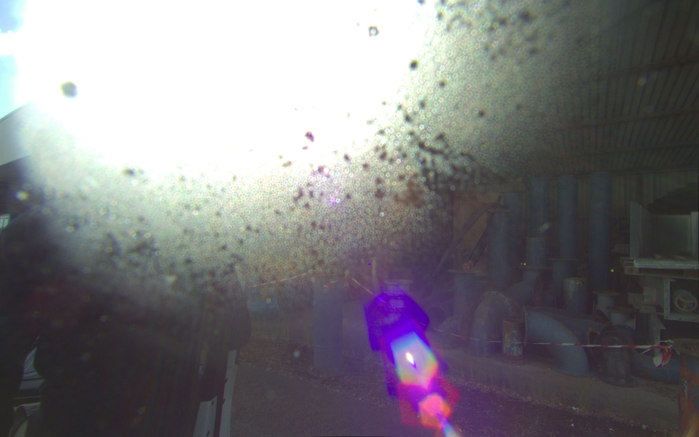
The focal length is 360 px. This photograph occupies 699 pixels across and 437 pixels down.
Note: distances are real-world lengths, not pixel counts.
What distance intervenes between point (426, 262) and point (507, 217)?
7022 millimetres

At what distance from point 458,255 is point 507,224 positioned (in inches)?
222

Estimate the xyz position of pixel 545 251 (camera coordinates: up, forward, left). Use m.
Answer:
(-0.44, 6.15, -3.36)

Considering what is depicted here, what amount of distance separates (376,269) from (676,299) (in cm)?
556

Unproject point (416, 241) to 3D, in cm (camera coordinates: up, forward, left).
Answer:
(-67, 1530, -285)

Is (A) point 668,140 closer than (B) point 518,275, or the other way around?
(B) point 518,275

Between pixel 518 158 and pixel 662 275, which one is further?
pixel 518 158

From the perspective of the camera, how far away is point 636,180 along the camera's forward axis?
46.9ft

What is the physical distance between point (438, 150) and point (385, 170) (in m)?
3.73

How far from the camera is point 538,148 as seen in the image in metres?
12.8

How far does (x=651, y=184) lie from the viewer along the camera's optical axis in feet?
46.0

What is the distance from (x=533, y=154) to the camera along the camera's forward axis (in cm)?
1357

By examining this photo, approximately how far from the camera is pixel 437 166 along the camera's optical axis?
15882mm

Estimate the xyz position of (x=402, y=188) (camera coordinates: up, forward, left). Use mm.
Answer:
(1962, 20003, -2938)

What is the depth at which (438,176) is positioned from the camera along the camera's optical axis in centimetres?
1753

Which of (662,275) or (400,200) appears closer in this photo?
(662,275)

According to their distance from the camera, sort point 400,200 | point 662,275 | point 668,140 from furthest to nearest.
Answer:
point 400,200
point 668,140
point 662,275

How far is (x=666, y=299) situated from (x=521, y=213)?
2941 mm

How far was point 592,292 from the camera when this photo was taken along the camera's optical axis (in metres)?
5.91

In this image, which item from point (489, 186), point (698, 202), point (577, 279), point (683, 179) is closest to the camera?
point (577, 279)

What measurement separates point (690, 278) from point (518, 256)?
9.79ft

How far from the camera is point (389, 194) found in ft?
67.1

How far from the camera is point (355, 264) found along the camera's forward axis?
30.8ft
